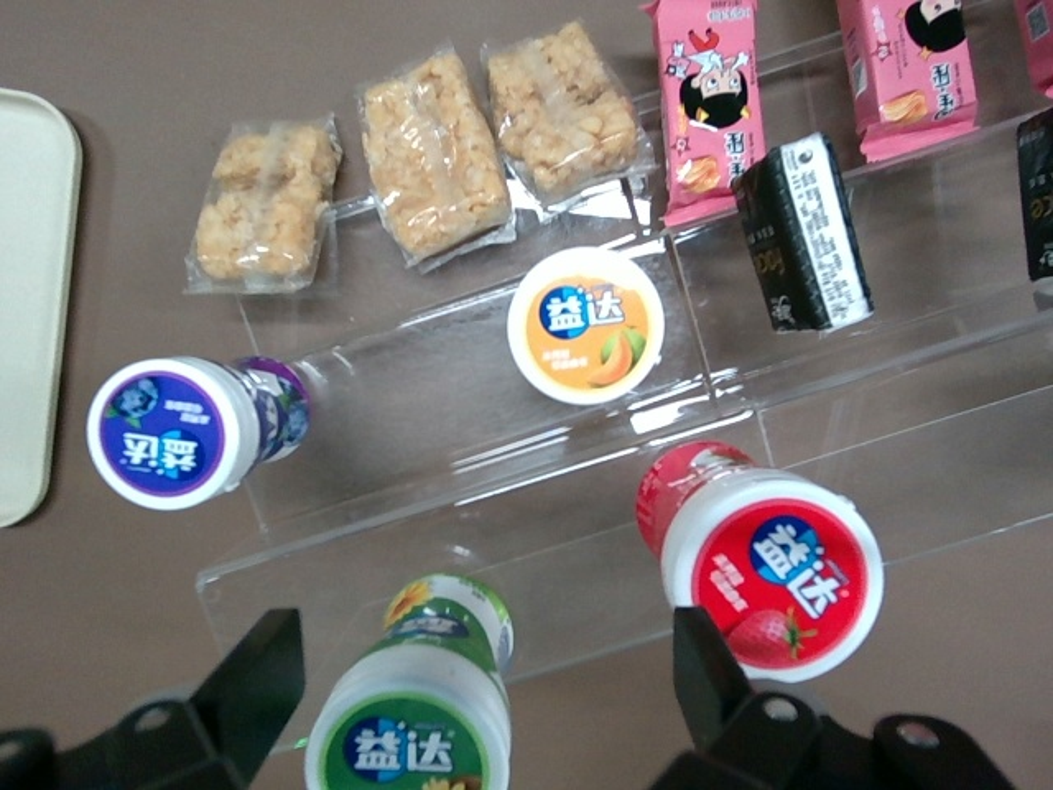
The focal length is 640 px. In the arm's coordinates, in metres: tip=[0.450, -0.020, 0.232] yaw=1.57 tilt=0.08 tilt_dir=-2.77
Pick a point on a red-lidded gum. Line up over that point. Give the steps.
Red-lidded gum: at (770, 563)
Spot straight below the gripper: (531, 459)
Error right in the image: about 0.070 m
Error up in the image: about 0.008 m (measured parallel to the ground, though from here the point appears below the landing spot)
Image right, in the arm's axes = (cos(yaw), sin(yaw)) = (cos(1.57), sin(1.57)) = (0.001, 1.000)
Image up, in the arm's axes = (-sin(yaw), cos(yaw)) = (-1.000, 0.001)
Move = error right * image right + error up * image up = 0.070 * (0.001, 1.000) + 0.008 * (-1.000, 0.001) = (-0.008, 0.070) m
Goal = tip + move = (0.450, -0.020) + (-0.008, 0.070) = (0.442, 0.050) m
Length of the move = sqrt((-0.008)^2 + 0.070^2) = 0.070 m
Already lined up (within 0.02 m)? 0.070 >= 0.02, so no
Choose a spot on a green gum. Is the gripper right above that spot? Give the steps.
Green gum: at (410, 718)
Spot straight below the gripper: (531, 459)
Error right in the image: about -0.022 m
Error up in the image: about -0.028 m
Image right, in the arm's axes = (cos(yaw), sin(yaw)) = (cos(1.57), sin(1.57)) = (0.001, 1.000)
Image up, in the arm's axes = (-sin(yaw), cos(yaw)) = (-1.000, 0.001)
Move = error right * image right + error up * image up = -0.022 * (0.001, 1.000) + (-0.028) * (-1.000, 0.001) = (0.028, -0.022) m
Goal = tip + move = (0.450, -0.020) + (0.028, -0.022) = (0.478, -0.042) m
Length of the move = sqrt(0.028^2 + (-0.022)^2) = 0.036 m
Lined up (within 0.02 m)? 0.036 >= 0.02, so no
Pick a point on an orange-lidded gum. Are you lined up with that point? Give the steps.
Orange-lidded gum: at (583, 325)
Spot straight below the gripper: (531, 459)
Error right in the image: about 0.026 m
Error up in the image: about 0.073 m
Image right, in the arm's axes = (cos(yaw), sin(yaw)) = (cos(1.57), sin(1.57)) = (0.001, 1.000)
Image up, in the arm's axes = (-sin(yaw), cos(yaw)) = (-1.000, 0.001)
Move = error right * image right + error up * image up = 0.026 * (0.001, 1.000) + 0.073 * (-1.000, 0.001) = (-0.073, 0.026) m
Goal = tip + move = (0.450, -0.020) + (-0.073, 0.026) = (0.377, 0.006) m
Length of the move = sqrt((-0.073)^2 + 0.026^2) = 0.077 m
Lined up (within 0.02 m)? 0.077 >= 0.02, so no
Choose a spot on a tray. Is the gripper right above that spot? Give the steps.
Tray: at (33, 297)
Spot straight below the gripper: (531, 459)
Error right in the image: about -0.308 m
Error up in the image: about 0.108 m
Image right, in the arm's axes = (cos(yaw), sin(yaw)) = (cos(1.57), sin(1.57)) = (0.001, 1.000)
Image up, in the arm's axes = (-sin(yaw), cos(yaw)) = (-1.000, 0.001)
Move = error right * image right + error up * image up = -0.308 * (0.001, 1.000) + 0.108 * (-1.000, 0.001) = (-0.108, -0.308) m
Goal = tip + move = (0.450, -0.020) + (-0.108, -0.308) = (0.342, -0.328) m
Length of the move = sqrt((-0.108)^2 + (-0.308)^2) = 0.326 m
Lined up (within 0.02 m)? 0.326 >= 0.02, so no
